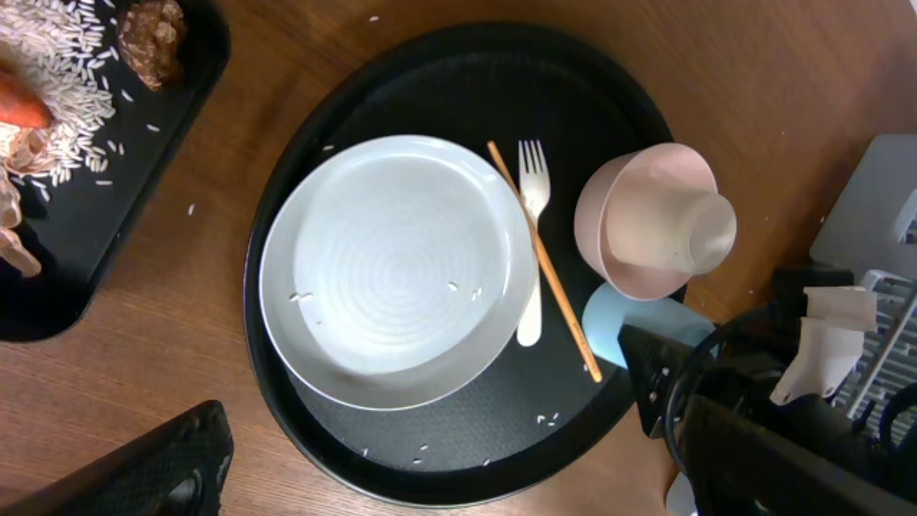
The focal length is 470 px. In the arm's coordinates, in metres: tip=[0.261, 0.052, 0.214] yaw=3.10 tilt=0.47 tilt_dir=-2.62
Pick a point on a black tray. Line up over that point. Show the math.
Black tray: at (507, 83)
Spot straight below the gripper: (320, 241)
Gap right in the picture ≈ 0.131 m
Gap up in the picture ≈ 0.105 m
Picture right, in the arm's axes = (cos(yaw), sin(yaw)) = (cos(3.10), sin(3.10)) = (-0.999, 0.042)
Picture up, in the arm's axes = (-sin(yaw), cos(yaw)) = (-0.042, -0.999)
Move = gap right × picture right + gap up × picture up = 0.131 × (-0.999, 0.042) + 0.105 × (-0.042, -0.999) = (-0.135, -0.099) m
Target = tip + move = (0.261, 0.052) + (-0.135, -0.099) = (0.126, -0.047) m
Length of the move = √((-0.135)² + (-0.099)²) = 0.167 m
Lined up before moving (within 0.02 m)? 0.167 ≥ 0.02, so no
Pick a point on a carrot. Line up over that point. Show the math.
Carrot: at (23, 109)
Spot straight below the gripper: (320, 241)
Gap right in the picture ≈ -0.134 m
Gap up in the picture ≈ 0.073 m
Picture right, in the arm's axes = (cos(yaw), sin(yaw)) = (cos(3.10), sin(3.10)) = (-0.999, 0.042)
Picture up, in the arm's axes = (-sin(yaw), cos(yaw)) = (-0.042, -0.999)
Move = gap right × picture right + gap up × picture up = -0.134 × (-0.999, 0.042) + 0.073 × (-0.042, -0.999) = (0.131, -0.079) m
Target = tip + move = (0.261, 0.052) + (0.131, -0.079) = (0.392, -0.027) m
Length of the move = √(0.131² + (-0.079)²) = 0.153 m
Lined up before moving (within 0.02 m)? 0.153 ≥ 0.02, so no
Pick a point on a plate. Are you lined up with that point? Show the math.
Plate: at (399, 267)
Spot straight below the gripper: (320, 241)
Gap right in the picture ≈ 0.052 m
Gap up in the picture ≈ -0.021 m
Picture right, in the arm's axes = (cos(yaw), sin(yaw)) = (cos(3.10), sin(3.10)) = (-0.999, 0.042)
Picture up, in the arm's axes = (-sin(yaw), cos(yaw)) = (-0.042, -0.999)
Move = gap right × picture right + gap up × picture up = 0.052 × (-0.999, 0.042) + (-0.021) × (-0.042, -0.999) = (-0.051, 0.023) m
Target = tip + move = (0.261, 0.052) + (-0.051, 0.023) = (0.210, 0.075) m
Length of the move = √((-0.051)² + 0.023²) = 0.056 m
Lined up (within 0.02 m)? 0.056 ≥ 0.02, so no
